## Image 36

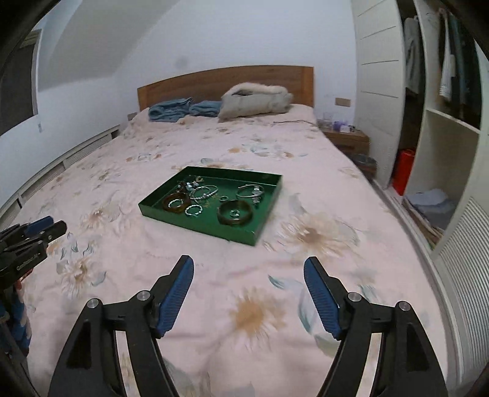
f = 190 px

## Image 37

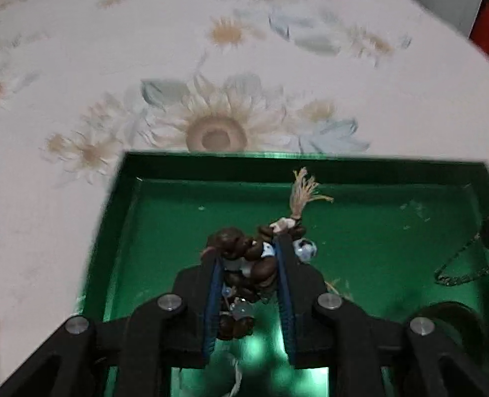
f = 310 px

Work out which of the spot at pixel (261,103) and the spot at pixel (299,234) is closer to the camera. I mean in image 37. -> the spot at pixel (299,234)
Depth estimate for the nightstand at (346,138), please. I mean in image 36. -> 53 in
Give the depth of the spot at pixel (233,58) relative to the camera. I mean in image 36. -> 54 in
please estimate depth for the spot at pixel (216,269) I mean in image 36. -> 11 in
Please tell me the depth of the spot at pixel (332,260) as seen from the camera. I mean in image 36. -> 11 in
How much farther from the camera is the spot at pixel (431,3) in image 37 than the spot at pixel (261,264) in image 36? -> 28 in
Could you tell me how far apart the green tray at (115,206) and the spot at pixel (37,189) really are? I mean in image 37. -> 4 in
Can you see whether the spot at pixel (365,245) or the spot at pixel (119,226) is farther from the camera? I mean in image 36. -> the spot at pixel (119,226)
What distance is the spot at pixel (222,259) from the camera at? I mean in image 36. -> 12 in
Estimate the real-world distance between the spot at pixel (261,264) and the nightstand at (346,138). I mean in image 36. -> 59 in
